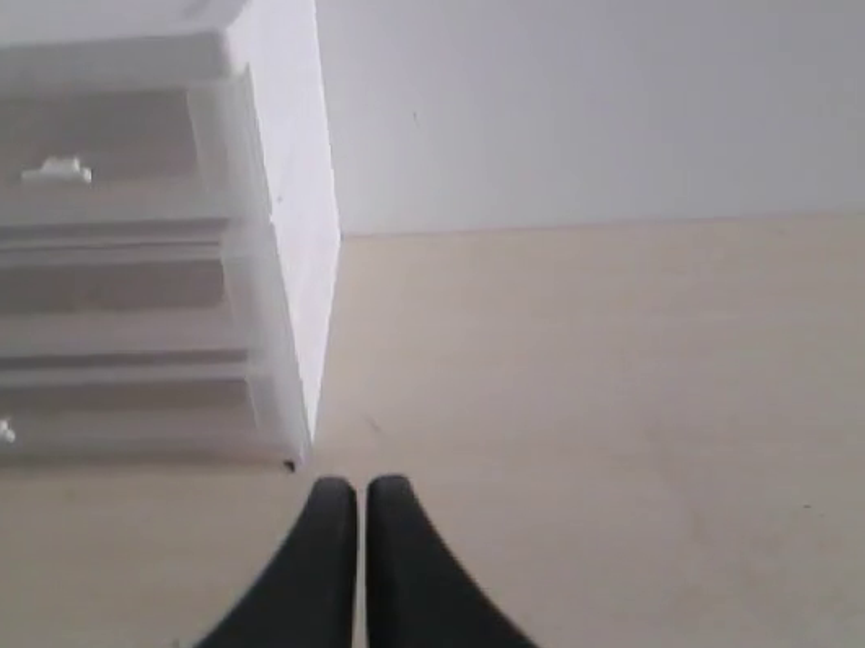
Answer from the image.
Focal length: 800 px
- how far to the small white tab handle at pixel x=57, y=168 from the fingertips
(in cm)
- 29.6 centimeters
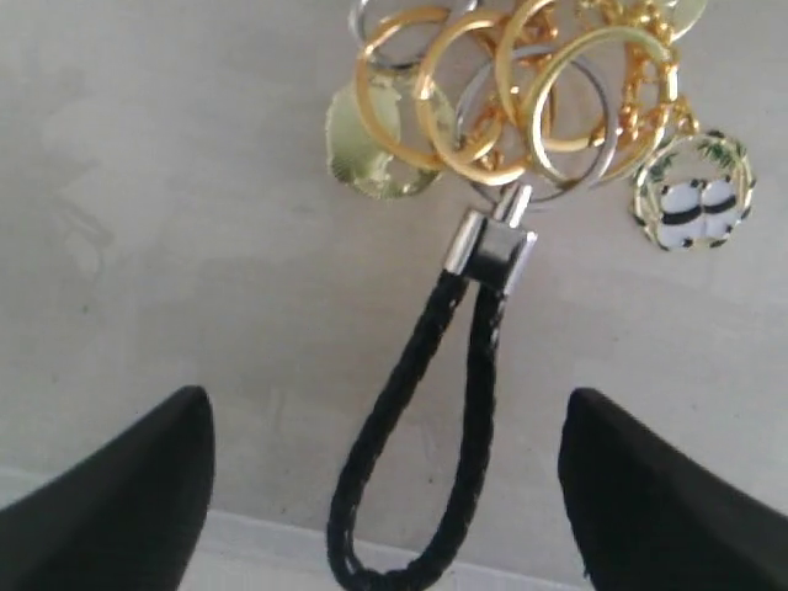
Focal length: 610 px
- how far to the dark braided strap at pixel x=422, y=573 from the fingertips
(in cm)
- 5.4 centimeters
